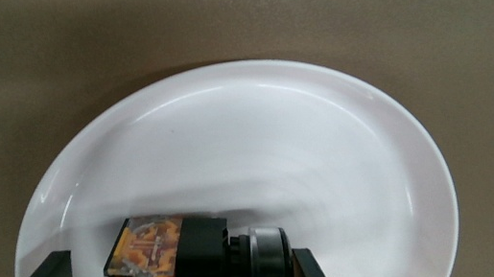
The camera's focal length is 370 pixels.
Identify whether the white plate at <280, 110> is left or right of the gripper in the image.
right
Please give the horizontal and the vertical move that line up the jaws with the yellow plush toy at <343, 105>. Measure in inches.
I don't see a yellow plush toy.
